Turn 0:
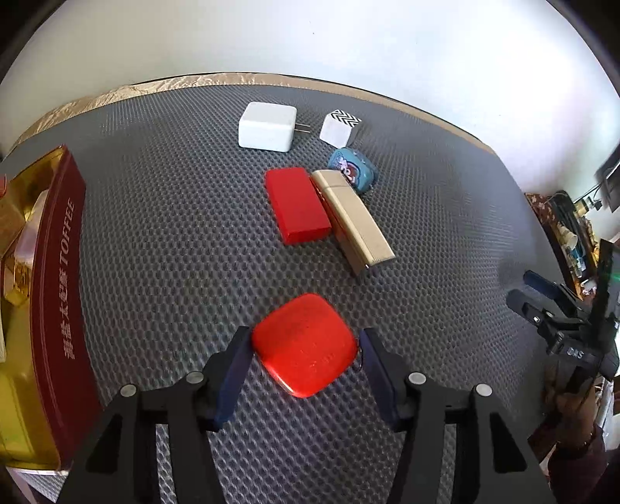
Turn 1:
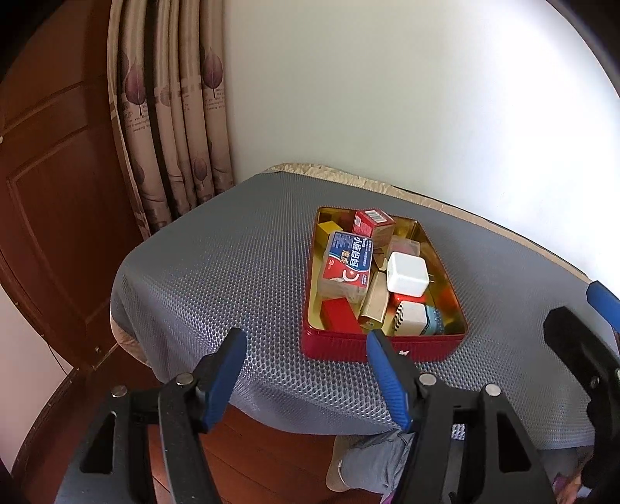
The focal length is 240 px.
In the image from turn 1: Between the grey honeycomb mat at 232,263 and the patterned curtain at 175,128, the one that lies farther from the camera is the patterned curtain.
